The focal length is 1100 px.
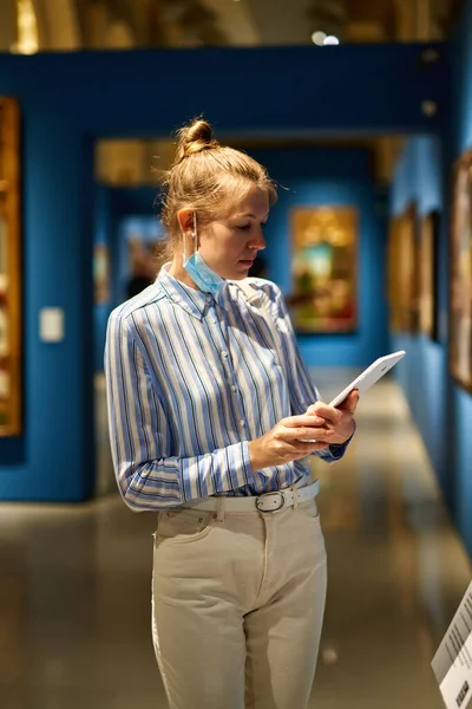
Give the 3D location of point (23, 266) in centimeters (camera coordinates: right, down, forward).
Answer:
(-159, -66, 827)

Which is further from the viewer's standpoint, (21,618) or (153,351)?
(21,618)

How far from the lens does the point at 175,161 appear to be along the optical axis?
2.38m

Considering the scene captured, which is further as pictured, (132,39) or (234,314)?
(132,39)

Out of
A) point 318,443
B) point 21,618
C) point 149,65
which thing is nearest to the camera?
point 318,443

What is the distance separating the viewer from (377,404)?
15219mm

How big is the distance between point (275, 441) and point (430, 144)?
839 cm

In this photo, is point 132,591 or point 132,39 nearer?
point 132,591

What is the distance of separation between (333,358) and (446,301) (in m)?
13.1

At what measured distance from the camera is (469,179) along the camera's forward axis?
6500 mm

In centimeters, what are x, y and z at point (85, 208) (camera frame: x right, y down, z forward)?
(-115, -111, 843)

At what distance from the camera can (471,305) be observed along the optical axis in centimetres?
634

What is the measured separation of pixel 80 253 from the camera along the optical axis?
831 centimetres

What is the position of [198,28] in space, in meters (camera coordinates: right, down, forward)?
(-0.28, -2.42, 8.21)

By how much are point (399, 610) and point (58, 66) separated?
4.92 meters

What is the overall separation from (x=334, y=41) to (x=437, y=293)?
2314mm

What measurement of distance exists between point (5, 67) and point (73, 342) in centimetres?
211

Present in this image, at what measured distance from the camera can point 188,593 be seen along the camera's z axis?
2.21 meters

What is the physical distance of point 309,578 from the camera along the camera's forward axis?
89.7 inches

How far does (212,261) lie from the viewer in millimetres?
2250

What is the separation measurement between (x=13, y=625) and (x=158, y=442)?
10.9 ft

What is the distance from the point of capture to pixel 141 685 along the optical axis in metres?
4.38

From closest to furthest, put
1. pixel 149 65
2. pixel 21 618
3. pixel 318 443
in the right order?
pixel 318 443 < pixel 21 618 < pixel 149 65
